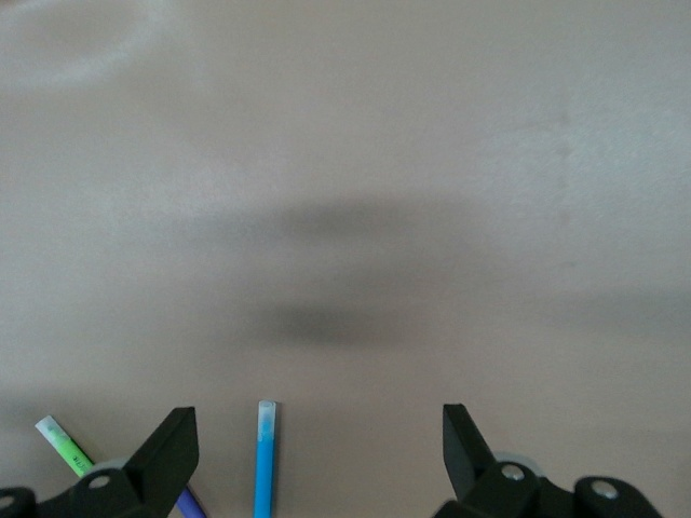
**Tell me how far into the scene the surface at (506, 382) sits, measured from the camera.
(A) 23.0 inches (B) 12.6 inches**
B

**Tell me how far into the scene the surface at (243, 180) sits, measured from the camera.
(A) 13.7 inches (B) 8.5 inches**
A

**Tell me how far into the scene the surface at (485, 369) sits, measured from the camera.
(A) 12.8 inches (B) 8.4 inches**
A

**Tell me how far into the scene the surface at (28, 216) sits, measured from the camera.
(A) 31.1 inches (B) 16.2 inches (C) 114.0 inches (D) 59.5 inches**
B

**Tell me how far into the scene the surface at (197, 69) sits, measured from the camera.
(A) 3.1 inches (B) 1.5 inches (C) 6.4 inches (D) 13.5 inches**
D

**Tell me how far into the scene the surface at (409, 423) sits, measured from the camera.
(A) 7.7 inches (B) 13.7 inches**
B

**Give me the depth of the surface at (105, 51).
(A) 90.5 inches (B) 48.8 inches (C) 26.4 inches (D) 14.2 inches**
D

